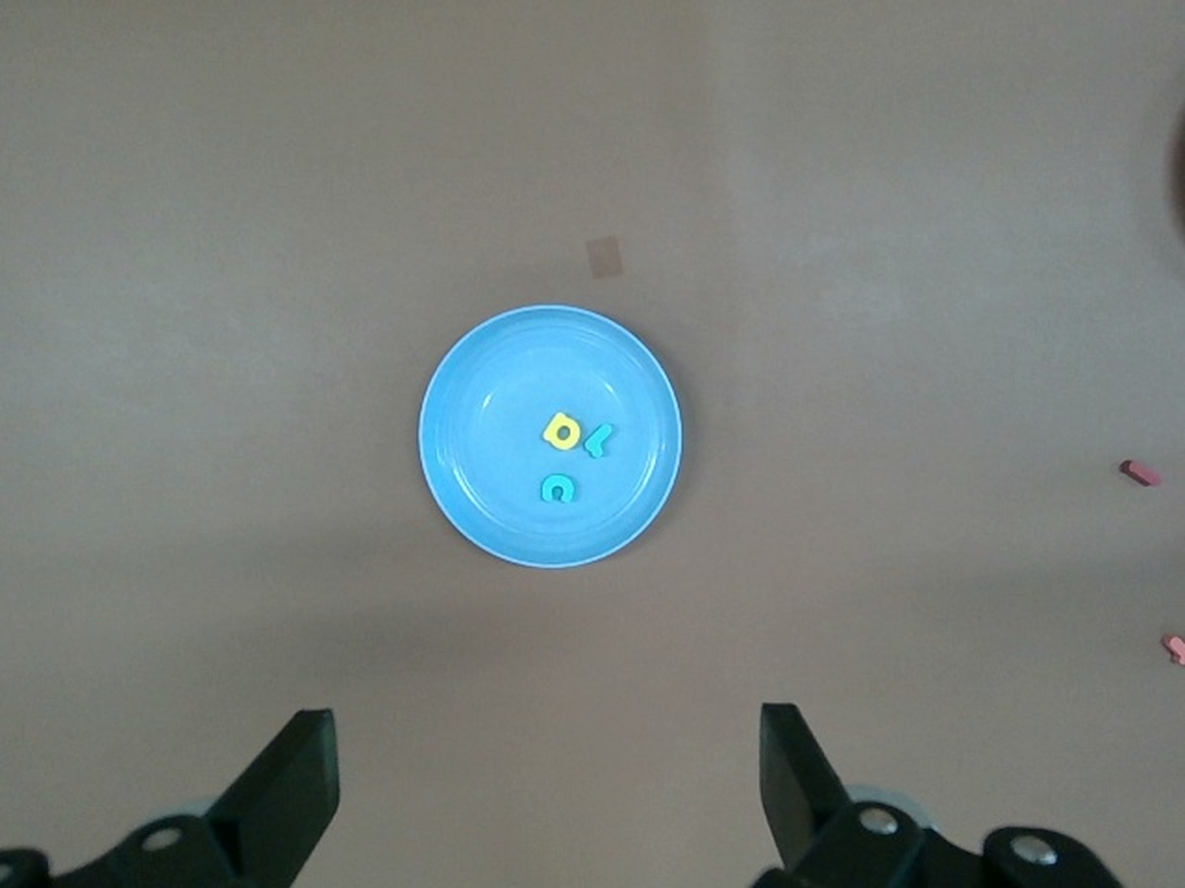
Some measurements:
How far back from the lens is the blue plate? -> About 55.2cm
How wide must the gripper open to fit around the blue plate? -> About 19.7cm
